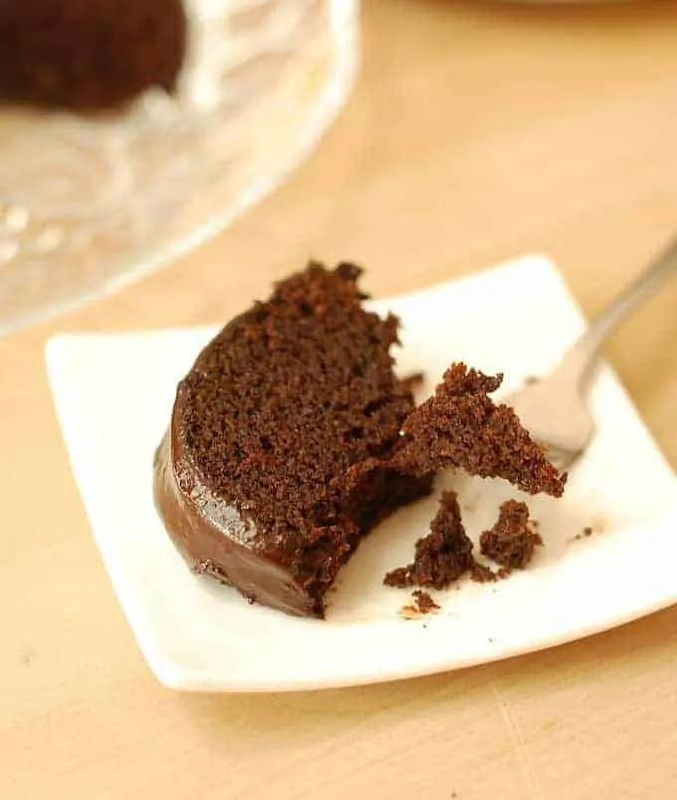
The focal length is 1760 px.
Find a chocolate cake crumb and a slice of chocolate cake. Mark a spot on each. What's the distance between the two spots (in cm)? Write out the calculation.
Chocolate cake crumb: at (473, 437), depth ≈ 44.6 cm
Slice of chocolate cake: at (314, 443), depth ≈ 45.9 cm
Offset across the image ≈ 4.1 cm
Depth offset = 45.9 − 44.6 = 1.3 cm
Total distance = √(offset across the image² + depth offset²) = √(4.1² + 1.3²) = 4.3 cm
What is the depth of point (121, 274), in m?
0.558
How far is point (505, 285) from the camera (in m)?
0.528
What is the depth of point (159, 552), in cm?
45.4
